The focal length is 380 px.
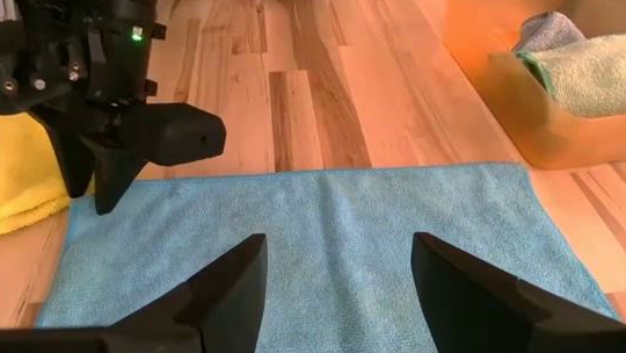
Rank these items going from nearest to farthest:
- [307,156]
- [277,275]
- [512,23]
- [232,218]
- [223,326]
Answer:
[223,326] < [277,275] < [232,218] < [307,156] < [512,23]

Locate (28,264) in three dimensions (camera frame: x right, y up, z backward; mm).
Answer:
(-211, -65, -272)

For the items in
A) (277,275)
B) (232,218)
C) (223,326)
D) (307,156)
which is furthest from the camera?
(307,156)

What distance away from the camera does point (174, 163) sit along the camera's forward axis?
9.62 inches

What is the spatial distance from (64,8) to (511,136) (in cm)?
37.8

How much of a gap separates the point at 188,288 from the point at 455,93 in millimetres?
414

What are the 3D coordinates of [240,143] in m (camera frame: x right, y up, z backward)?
(-0.070, 0.032, -0.362)

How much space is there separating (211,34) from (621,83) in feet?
1.444

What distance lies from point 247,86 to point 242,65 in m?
0.041

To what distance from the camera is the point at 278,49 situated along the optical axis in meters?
0.473

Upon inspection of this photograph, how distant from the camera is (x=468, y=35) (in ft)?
1.399

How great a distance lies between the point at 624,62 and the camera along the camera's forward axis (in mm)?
322

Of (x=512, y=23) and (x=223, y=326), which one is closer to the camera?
(x=223, y=326)

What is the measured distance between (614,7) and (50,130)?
58.8cm

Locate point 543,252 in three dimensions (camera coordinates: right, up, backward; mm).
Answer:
(179, -59, -292)

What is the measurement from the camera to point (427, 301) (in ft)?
0.309

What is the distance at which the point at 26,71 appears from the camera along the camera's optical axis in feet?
0.666

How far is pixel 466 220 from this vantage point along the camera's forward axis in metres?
0.311

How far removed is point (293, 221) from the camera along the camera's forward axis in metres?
0.304

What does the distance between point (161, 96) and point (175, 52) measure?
8.6 centimetres

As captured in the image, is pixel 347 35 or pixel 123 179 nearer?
pixel 123 179

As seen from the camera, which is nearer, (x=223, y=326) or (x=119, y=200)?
(x=223, y=326)

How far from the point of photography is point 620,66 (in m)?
0.318
